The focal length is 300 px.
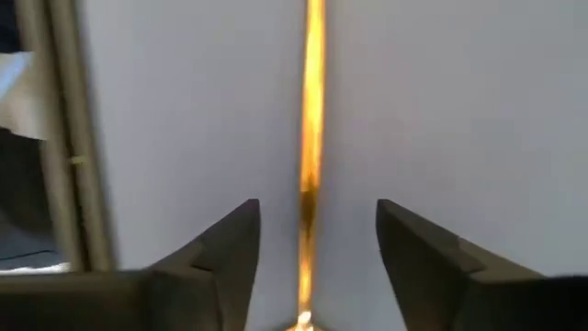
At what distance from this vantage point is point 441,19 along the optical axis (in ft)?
0.382

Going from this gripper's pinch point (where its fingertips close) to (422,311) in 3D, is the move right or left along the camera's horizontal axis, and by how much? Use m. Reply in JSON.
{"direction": "right", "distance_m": 0.022}

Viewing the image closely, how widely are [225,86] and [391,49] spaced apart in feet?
0.224

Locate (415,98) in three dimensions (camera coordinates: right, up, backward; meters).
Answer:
(0.048, 0.027, -0.118)

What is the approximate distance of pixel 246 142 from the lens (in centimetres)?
12.3

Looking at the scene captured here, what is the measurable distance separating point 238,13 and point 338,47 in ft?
0.140

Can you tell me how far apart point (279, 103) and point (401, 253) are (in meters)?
0.072

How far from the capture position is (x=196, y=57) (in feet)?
0.399

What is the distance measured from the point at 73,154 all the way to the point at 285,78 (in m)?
0.096

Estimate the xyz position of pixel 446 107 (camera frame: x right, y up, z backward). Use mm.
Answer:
(60, 24, -118)

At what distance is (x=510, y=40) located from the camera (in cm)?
11.6

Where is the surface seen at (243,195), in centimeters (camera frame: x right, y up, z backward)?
(-2.1, -1.2, -12.4)

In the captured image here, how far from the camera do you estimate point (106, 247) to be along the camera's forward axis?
0.126 meters

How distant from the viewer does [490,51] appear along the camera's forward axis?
116 millimetres

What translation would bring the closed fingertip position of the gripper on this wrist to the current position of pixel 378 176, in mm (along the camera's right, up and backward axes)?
(23, 14, -12)

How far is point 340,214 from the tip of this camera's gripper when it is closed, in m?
0.016

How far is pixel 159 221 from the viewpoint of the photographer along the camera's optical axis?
126 mm

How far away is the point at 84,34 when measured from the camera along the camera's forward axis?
0.121 m

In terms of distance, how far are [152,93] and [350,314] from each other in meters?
0.123

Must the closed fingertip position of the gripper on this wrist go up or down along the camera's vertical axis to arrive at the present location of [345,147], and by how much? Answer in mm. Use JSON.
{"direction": "up", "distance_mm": 26}

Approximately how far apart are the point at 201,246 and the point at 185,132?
0.067 metres

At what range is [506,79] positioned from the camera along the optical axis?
0.383 ft
